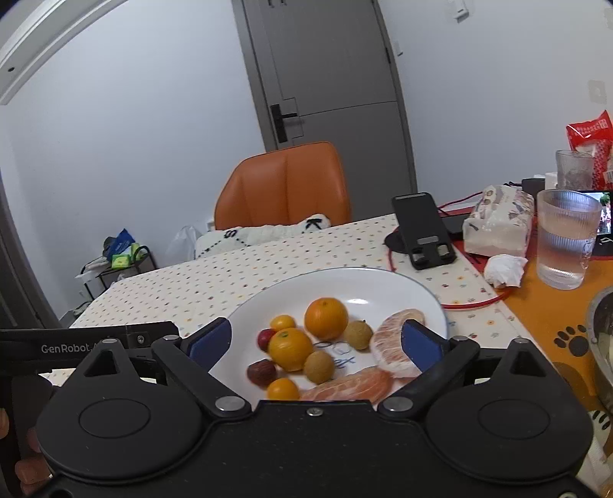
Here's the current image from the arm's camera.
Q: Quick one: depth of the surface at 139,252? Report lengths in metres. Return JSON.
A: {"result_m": 1.717}
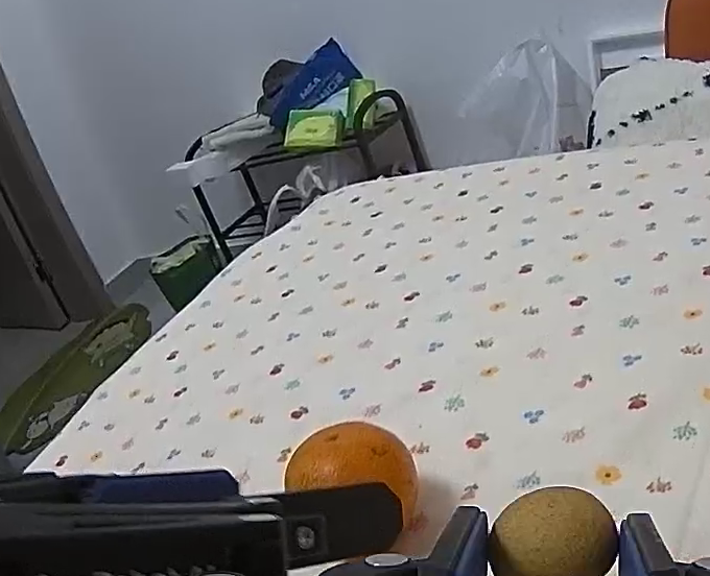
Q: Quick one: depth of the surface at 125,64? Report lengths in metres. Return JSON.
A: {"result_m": 2.417}
